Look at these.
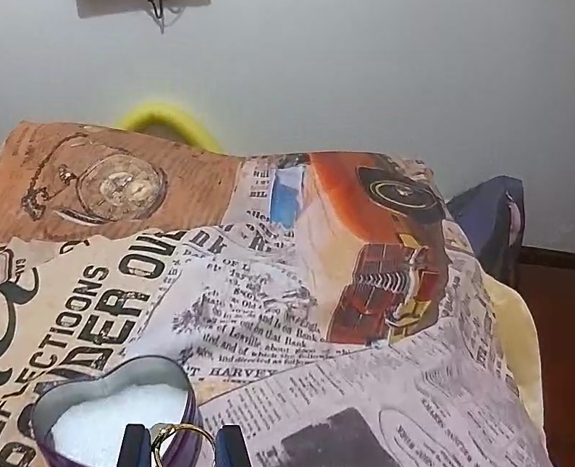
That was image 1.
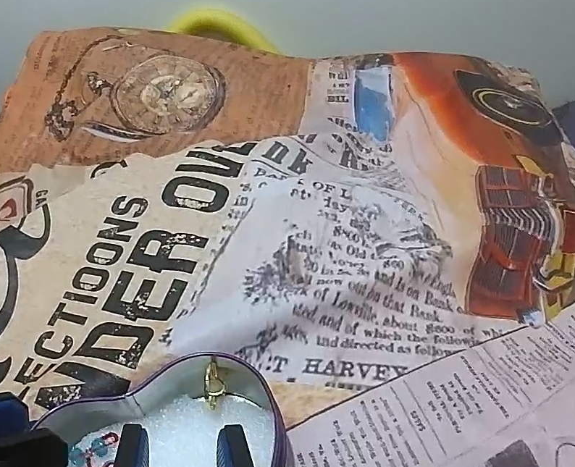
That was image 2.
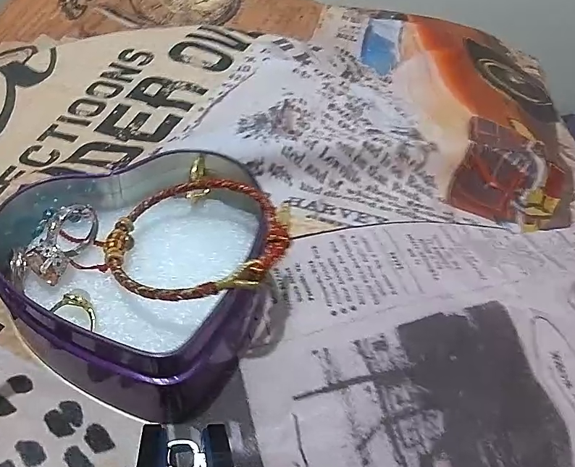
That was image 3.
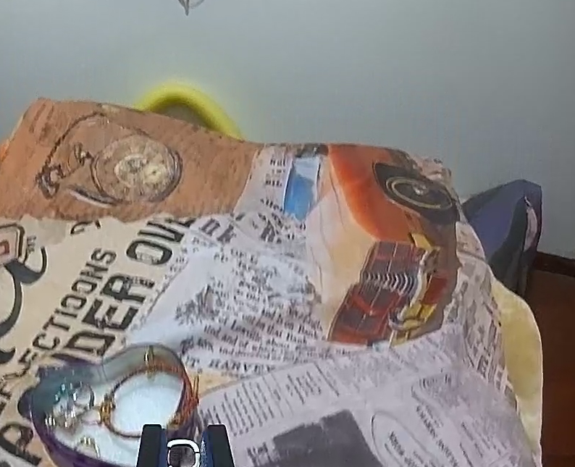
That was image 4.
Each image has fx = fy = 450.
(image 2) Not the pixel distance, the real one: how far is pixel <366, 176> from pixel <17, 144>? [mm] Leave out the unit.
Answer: 396
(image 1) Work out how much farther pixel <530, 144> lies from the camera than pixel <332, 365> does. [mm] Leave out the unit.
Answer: 1158
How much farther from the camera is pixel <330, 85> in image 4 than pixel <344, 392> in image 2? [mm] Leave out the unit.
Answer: 1189
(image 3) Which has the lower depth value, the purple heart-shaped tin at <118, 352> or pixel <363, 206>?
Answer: purple heart-shaped tin at <118, 352>
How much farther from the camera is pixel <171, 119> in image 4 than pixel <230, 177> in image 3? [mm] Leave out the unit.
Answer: 681
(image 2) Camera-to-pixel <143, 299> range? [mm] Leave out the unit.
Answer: 223
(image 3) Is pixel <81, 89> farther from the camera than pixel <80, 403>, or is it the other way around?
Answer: pixel <81, 89>
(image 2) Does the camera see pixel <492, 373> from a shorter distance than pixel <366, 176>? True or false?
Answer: true
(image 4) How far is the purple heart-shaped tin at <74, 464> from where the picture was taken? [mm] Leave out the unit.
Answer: 198
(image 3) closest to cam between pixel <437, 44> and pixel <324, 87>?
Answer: pixel <324, 87>
